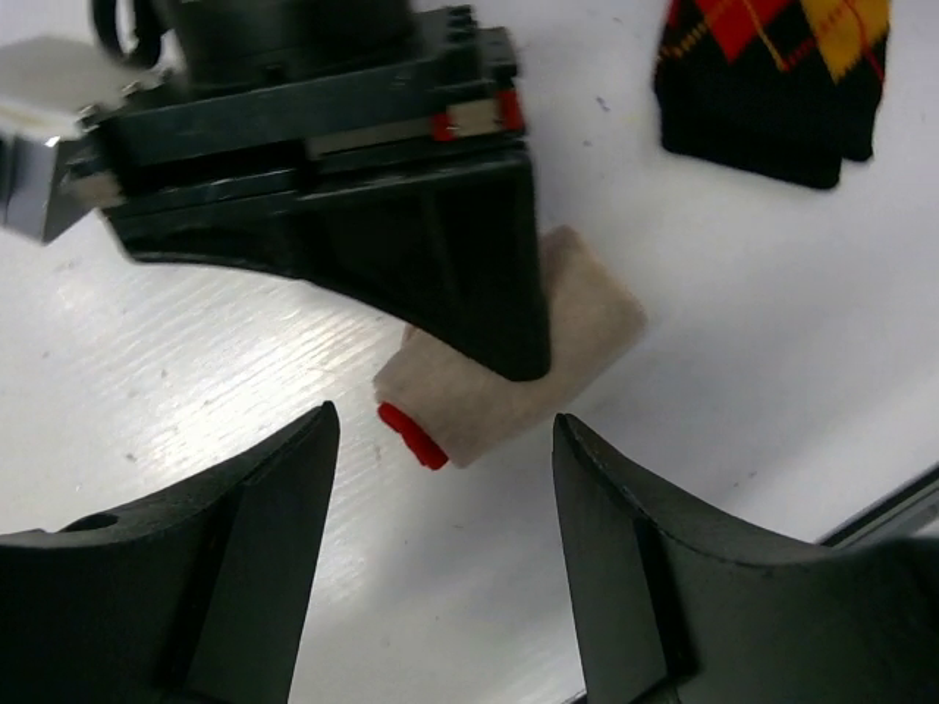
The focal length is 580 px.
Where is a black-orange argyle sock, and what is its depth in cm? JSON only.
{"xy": [768, 84], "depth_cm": 20.2}
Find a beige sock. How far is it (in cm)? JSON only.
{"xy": [432, 389], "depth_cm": 18.3}
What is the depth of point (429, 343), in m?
0.18
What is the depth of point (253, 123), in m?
0.12
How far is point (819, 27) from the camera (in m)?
0.20
